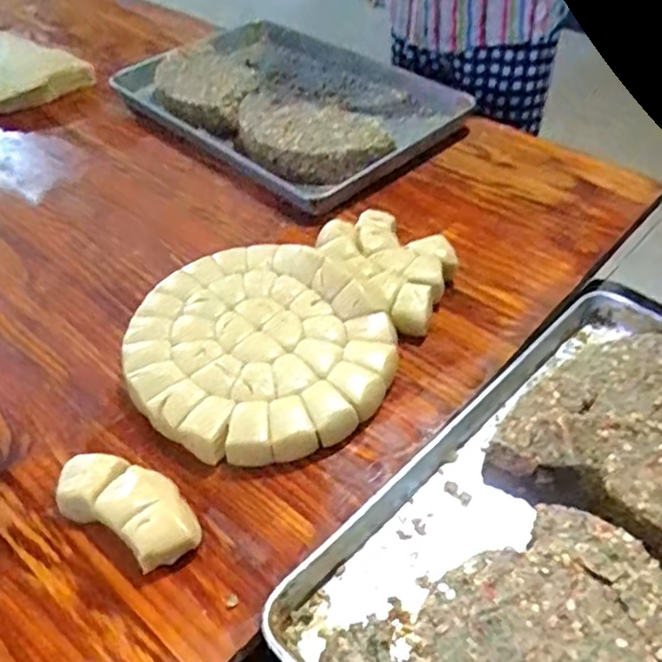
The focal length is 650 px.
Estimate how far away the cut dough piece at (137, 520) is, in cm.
65.1
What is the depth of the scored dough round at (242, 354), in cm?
78.0
